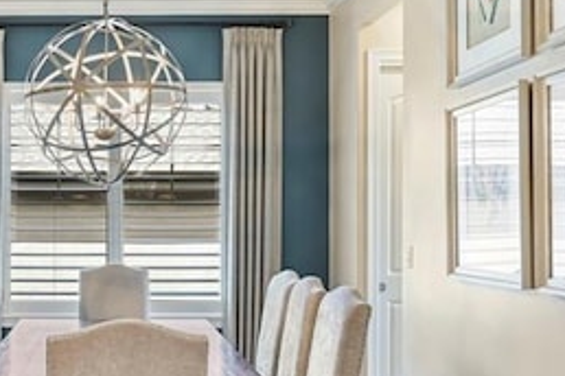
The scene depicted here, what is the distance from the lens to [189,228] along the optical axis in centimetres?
573

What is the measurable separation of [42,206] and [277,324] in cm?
237

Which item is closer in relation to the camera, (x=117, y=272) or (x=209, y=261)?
(x=117, y=272)

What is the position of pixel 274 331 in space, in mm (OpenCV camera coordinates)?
(-47, 726, 4004)

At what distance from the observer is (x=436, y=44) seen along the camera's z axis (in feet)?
13.7

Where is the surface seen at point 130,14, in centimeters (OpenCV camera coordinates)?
(-111, -127, 567)

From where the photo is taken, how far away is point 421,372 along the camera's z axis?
168 inches

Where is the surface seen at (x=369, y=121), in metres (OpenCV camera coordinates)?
(0.55, -0.44, 5.51)

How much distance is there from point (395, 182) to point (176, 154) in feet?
5.02

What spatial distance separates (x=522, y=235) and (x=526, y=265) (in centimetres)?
12

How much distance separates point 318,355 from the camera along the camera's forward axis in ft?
10.7

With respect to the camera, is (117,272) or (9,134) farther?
(9,134)

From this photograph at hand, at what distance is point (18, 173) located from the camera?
5.51m

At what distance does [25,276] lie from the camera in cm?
548

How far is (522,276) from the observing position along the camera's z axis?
10.6 ft

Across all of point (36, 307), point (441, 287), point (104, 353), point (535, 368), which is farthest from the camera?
point (36, 307)

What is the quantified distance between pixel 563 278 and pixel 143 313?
242cm

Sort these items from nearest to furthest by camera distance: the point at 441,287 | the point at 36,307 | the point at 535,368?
1. the point at 535,368
2. the point at 441,287
3. the point at 36,307

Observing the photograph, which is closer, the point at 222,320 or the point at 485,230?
the point at 485,230

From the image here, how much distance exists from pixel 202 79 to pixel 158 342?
3857 mm

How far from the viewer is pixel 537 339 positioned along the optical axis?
3.17 metres

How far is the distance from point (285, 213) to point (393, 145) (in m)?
0.88

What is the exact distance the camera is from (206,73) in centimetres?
581
